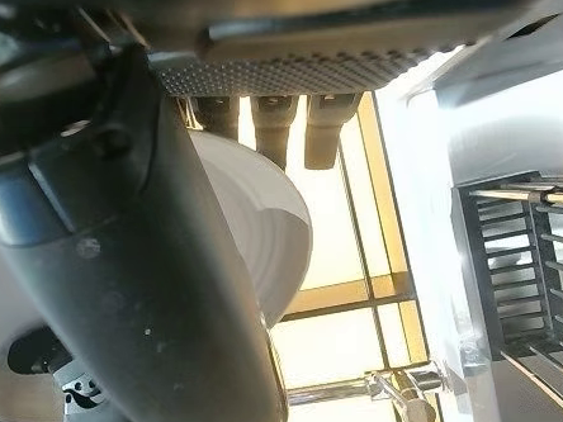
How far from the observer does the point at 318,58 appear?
0.222 feet

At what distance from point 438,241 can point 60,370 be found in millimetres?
480

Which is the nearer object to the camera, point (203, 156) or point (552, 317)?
point (203, 156)

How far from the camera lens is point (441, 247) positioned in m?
0.526

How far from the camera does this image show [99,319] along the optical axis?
0.189ft

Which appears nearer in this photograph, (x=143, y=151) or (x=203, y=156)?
(x=143, y=151)

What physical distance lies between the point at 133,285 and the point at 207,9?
0.040 m

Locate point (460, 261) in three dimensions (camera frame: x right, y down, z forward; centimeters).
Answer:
(22.5, 6.7, 51.8)

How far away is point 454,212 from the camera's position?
520mm

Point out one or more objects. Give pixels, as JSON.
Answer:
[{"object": "plate", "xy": [254, 224]}]

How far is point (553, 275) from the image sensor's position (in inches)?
18.70

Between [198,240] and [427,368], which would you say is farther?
[427,368]

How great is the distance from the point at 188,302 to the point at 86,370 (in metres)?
0.023

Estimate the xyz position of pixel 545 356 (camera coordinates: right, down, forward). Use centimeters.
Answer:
(30.6, 17.2, 47.8)

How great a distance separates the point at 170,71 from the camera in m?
0.068

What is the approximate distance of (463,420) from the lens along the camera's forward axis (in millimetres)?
526

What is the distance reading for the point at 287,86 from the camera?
0.082 m

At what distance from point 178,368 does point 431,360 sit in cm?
59.7
